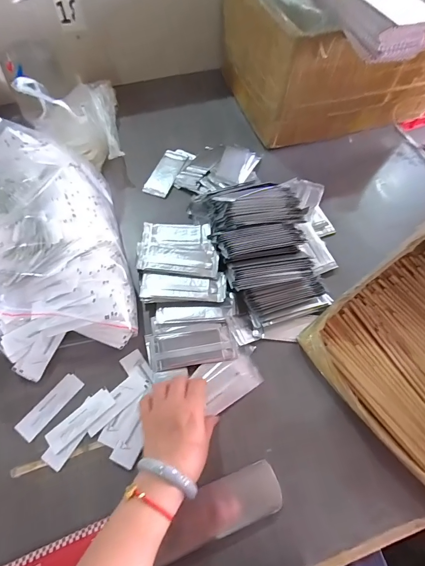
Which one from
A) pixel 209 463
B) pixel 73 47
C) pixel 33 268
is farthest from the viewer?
pixel 73 47

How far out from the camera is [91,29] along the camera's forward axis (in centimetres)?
67.7

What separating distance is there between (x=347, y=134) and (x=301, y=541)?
29.30 inches

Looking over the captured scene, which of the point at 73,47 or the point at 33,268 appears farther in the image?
the point at 73,47

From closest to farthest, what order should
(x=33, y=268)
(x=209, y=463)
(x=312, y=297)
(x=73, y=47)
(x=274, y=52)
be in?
(x=209, y=463) < (x=33, y=268) < (x=312, y=297) < (x=274, y=52) < (x=73, y=47)

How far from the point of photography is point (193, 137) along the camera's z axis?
70.9 cm

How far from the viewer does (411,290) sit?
1.703 feet

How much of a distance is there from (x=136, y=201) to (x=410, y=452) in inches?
22.30

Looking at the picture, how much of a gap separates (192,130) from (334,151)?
1.030ft

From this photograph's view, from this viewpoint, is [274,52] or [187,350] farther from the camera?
[274,52]

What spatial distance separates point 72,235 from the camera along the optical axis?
46.2 centimetres

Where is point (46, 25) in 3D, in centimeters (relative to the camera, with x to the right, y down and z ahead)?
(-31.7, -49.0, 62.0)

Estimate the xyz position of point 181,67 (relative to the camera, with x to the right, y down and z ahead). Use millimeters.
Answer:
(-77, -531, 801)

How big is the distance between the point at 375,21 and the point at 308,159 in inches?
10.60

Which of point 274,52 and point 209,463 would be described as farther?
point 274,52

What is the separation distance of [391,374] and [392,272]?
0.17 meters

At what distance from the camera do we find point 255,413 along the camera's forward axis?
17.40 inches

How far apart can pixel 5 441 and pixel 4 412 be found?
0.121ft

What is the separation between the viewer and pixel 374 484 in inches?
15.92

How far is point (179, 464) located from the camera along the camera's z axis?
1.109 feet

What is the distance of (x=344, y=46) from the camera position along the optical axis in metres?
0.53

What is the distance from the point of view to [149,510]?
0.31 meters

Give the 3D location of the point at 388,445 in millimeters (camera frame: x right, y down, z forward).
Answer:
(214, 199, 397)
